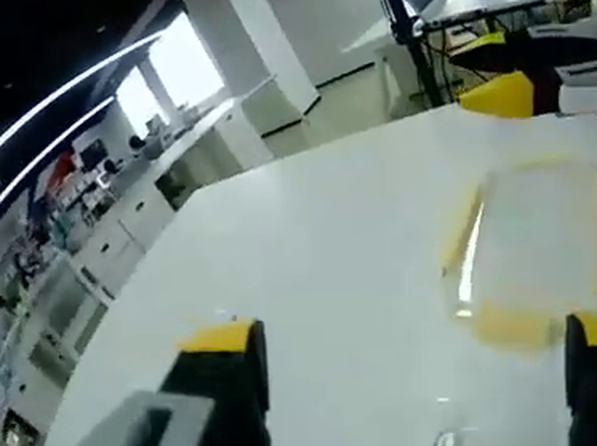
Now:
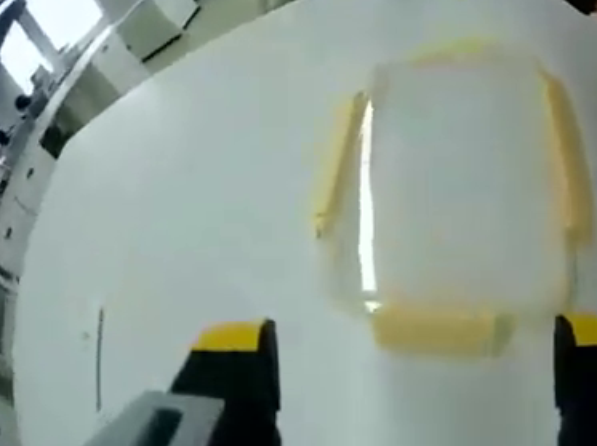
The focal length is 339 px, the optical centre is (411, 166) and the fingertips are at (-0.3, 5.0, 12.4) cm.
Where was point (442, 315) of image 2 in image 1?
[513, 320]
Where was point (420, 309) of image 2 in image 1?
[498, 315]
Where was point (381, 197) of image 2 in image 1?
[485, 252]
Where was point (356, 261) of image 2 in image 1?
[458, 284]
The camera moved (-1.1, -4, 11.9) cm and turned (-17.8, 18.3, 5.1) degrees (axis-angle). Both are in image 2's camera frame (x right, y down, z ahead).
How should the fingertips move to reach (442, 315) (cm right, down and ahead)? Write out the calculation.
In image 1: (513, 320)
Lens distortion: too large to triangulate
Depth ≈ 16.2 cm
Right of the camera ≈ 1.6 cm
Down from the camera ≈ 7.7 cm
From the fingertips = (right, down, depth) - fingertips = (1.6, 7.7, 16.2) - (-0.3, 5.0, 12.4) = (1.9, 2.7, 3.8) cm
Between the fingers? no
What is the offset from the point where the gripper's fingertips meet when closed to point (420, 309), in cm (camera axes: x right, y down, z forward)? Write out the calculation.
In image 1: (498, 315)
Lens distortion: too large to triangulate
Depth ≈ 16.7 cm
Right of the camera ≈ 0.5 cm
Down from the camera ≈ 7.5 cm
From the fingertips = (right, down, depth) - fingertips = (0.5, 7.5, 16.7) - (-0.3, 5.0, 12.4) = (0.8, 2.5, 4.3) cm
Between the fingers? no
